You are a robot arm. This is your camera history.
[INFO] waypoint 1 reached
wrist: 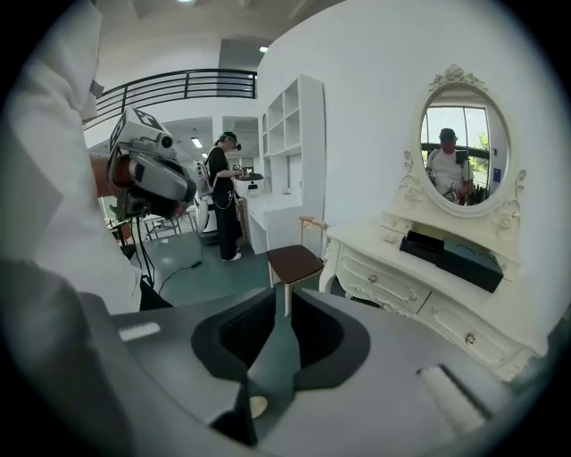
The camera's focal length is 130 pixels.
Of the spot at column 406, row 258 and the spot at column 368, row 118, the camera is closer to the spot at column 406, row 258.
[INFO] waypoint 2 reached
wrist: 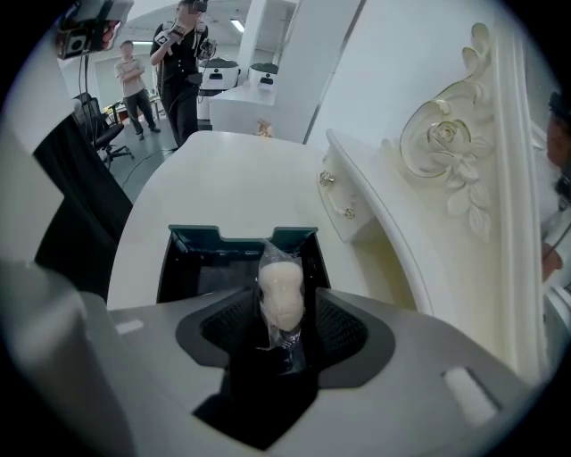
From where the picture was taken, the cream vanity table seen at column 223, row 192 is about 0.2 m away.
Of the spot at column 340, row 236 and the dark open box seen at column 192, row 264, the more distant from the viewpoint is the spot at column 340, row 236.
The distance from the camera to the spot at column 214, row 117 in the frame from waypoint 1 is 2.3 m.
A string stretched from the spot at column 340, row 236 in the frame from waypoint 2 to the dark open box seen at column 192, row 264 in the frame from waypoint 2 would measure 0.2 m.
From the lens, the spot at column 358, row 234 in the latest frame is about 0.2 m away.
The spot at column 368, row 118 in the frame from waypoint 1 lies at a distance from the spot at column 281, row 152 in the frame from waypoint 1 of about 1.0 m.
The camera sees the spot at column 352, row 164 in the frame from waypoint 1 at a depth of 1.0 m.
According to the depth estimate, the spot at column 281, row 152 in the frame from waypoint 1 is 1.5 m from the camera.
